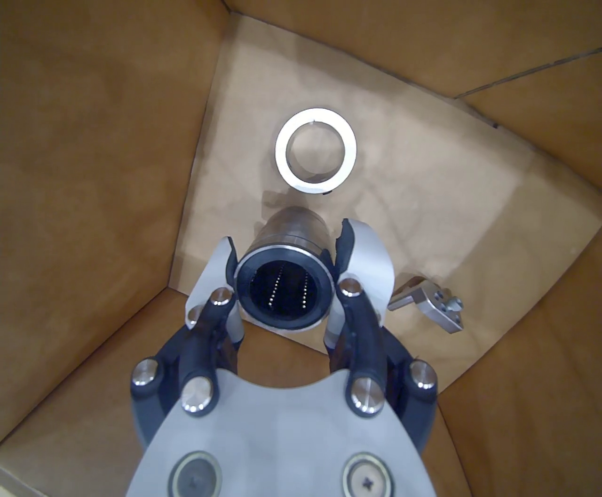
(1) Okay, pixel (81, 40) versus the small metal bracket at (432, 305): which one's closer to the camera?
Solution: pixel (81, 40)
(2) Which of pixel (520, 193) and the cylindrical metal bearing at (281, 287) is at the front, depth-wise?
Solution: cylindrical metal bearing at (281, 287)
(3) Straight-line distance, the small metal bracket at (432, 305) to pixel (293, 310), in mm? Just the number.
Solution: 107
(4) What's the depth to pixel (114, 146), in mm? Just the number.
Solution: 92
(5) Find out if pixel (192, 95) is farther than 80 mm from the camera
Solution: yes
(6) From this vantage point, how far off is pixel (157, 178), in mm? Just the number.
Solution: 129
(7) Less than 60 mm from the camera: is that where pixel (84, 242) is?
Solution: no
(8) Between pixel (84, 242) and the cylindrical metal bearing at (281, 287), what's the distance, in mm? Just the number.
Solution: 93
